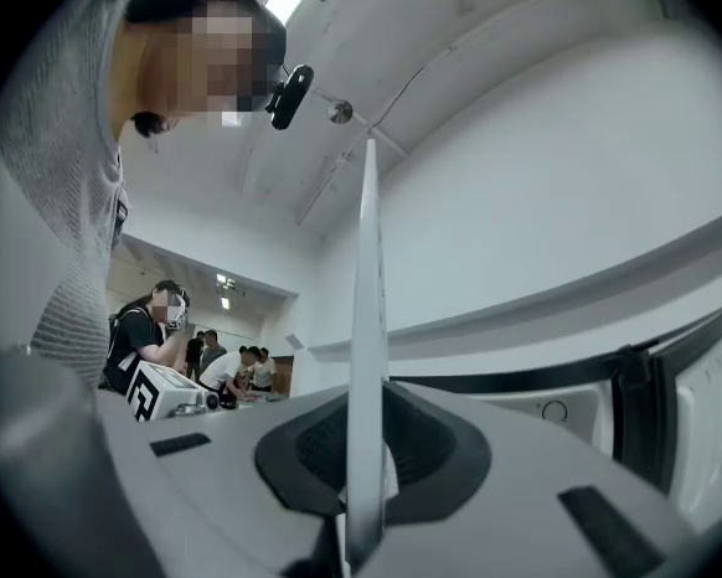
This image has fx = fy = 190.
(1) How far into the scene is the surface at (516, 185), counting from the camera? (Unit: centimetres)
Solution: Looks like 66.8 cm.
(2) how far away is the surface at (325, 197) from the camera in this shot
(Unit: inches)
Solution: The depth is 88.3 in.
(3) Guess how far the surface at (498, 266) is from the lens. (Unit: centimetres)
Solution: Its depth is about 68.6 cm.
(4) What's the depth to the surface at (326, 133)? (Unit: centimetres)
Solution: It's about 160.2 cm away.
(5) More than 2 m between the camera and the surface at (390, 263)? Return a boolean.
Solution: False
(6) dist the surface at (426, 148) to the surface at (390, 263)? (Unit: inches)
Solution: roughly 44.6 in
